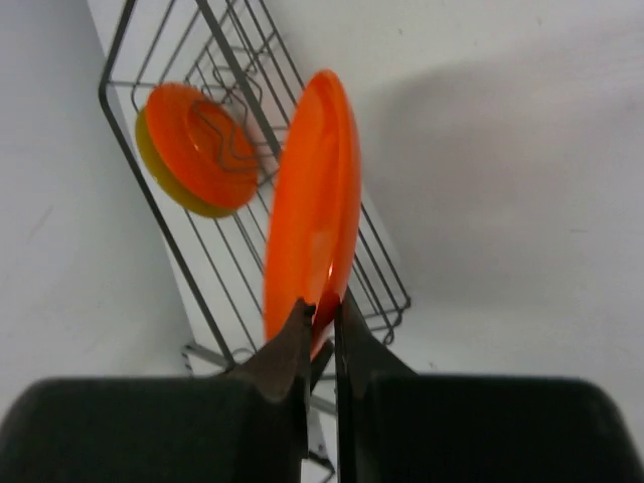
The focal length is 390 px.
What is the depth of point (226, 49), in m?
0.316
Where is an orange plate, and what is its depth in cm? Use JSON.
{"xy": [188, 145], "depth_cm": 38.1}
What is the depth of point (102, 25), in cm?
63.1
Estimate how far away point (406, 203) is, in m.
0.370
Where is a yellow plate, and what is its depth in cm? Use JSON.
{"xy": [175, 190], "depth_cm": 38.9}
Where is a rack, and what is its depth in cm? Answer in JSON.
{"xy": [222, 47], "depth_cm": 31.5}
